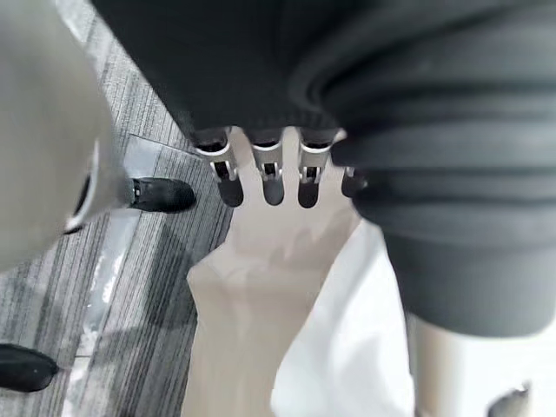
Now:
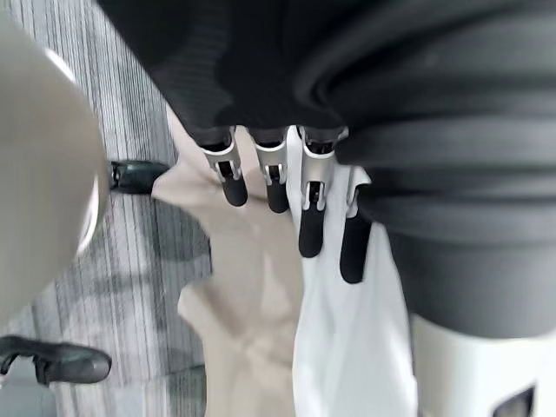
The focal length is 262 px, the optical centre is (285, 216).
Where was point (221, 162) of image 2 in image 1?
[216, 163]
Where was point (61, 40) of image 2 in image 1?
hidden
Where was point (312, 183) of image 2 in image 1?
moved
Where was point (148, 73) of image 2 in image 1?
on the gripper
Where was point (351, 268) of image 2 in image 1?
moved
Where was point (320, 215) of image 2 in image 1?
moved
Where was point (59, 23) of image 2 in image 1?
hidden
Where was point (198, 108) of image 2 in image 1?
on the gripper
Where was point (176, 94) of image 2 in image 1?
on the gripper
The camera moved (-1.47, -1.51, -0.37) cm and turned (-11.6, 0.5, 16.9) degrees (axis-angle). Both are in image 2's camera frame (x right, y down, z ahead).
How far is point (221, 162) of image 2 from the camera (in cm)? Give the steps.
Same point in image 1: (216, 163)
Lens distortion: small
With the camera's turn undone = (216, 163) rotated by (11.6, -0.5, -16.9) degrees = (188, 130)
Parallax in x = 188 − 221 = -33 px
Pixels from centre = 188 − 285 = -97 px
Depth = (focal length × move right − pixels from centre × move ahead) / parallax = (262 × (-1.47) − (-97) × (-0.37)) / (-33) = (-385.14 − 35.89) / (-33) = -421.03 / (-33) = 12.8 cm
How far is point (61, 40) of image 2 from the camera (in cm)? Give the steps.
Same point in image 1: hidden, so can't triangulate
Depth ≈ 46.8 cm
